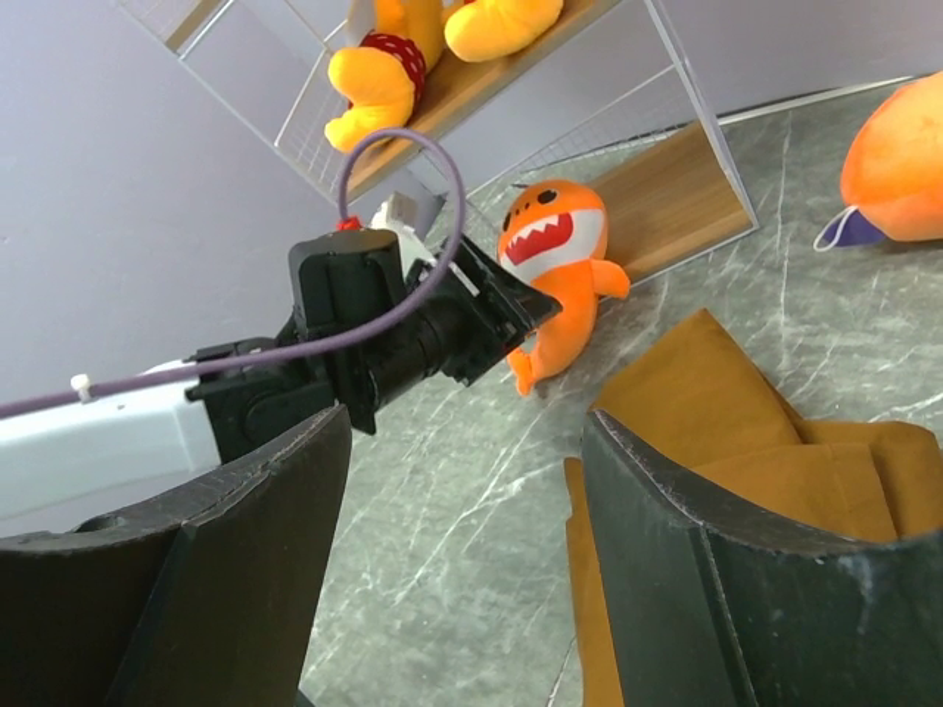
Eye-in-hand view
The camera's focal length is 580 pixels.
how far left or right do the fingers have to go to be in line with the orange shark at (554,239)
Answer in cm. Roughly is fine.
7 to the right

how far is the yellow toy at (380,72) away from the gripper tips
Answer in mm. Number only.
391

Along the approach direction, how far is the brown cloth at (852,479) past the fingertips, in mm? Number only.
69

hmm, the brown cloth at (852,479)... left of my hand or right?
right

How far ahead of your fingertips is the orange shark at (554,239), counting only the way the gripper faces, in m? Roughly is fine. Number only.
0.35

